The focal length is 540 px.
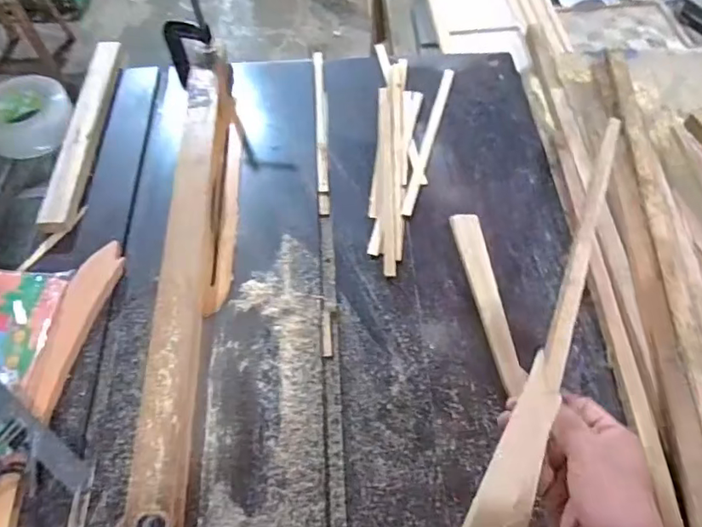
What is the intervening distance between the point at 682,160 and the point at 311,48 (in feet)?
5.748

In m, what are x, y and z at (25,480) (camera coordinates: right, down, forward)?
(-0.335, 0.223, 0.560)

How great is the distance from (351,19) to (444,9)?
4.444ft

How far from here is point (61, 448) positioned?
0.578m

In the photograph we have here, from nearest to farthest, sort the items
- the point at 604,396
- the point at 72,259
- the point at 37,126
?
the point at 604,396
the point at 72,259
the point at 37,126

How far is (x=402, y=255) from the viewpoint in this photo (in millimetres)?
710

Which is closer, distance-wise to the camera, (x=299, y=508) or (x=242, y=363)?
(x=299, y=508)

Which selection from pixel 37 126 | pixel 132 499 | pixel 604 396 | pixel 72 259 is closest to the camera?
pixel 132 499

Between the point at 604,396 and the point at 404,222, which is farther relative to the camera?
the point at 404,222

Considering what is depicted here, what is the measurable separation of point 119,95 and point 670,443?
34.56 inches

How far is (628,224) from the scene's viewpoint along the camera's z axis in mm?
692

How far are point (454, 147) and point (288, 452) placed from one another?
0.489m

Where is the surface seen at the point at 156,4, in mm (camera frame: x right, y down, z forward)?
(-889, -1184, 2413)

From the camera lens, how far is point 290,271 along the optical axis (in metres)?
0.699

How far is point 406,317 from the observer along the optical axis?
667 millimetres

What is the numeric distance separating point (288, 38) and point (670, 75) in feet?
5.646

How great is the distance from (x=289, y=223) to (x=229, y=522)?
0.368m

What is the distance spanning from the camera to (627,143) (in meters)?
0.746

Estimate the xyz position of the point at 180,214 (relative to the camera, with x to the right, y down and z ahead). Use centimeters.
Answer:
(-22.0, -6.3, 69.1)

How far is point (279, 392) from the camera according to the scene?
619 mm

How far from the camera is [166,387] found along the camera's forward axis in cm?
58.0

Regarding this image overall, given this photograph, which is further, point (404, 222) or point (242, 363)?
point (404, 222)

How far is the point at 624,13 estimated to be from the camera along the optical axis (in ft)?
3.724
